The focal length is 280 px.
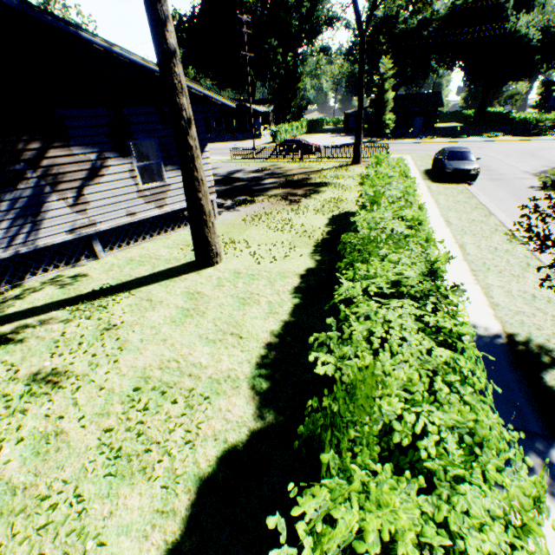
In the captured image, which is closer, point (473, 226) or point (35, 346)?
point (35, 346)

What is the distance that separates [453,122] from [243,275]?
260ft

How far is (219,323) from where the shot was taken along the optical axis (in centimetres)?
638

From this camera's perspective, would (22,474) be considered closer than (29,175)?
Yes

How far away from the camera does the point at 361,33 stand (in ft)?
63.8

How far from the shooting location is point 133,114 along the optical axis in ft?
29.8

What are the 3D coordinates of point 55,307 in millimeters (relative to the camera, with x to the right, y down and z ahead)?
(-5817, 785, 7285)

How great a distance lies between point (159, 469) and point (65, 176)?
28.4 feet

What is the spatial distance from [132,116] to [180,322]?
7260 millimetres

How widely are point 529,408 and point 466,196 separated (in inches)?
487

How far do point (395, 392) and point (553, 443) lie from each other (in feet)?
11.2

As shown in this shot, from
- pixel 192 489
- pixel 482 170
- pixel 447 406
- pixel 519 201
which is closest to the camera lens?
pixel 447 406

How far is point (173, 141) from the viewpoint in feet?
33.7

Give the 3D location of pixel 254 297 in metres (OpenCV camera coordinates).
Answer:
(-0.59, 0.53, 7.18)

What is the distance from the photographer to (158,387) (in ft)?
16.0

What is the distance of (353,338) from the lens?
278 centimetres

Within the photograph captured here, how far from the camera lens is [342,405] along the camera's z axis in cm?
201

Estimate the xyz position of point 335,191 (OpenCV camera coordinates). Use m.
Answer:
(3.35, -5.02, 16.14)

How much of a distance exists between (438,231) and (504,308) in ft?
15.3

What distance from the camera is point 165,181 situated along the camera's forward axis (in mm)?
10555

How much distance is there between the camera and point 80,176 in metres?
8.57

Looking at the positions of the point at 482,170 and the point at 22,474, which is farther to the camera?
the point at 482,170

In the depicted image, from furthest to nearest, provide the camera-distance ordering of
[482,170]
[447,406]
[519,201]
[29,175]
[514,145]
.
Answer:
1. [514,145]
2. [482,170]
3. [519,201]
4. [29,175]
5. [447,406]
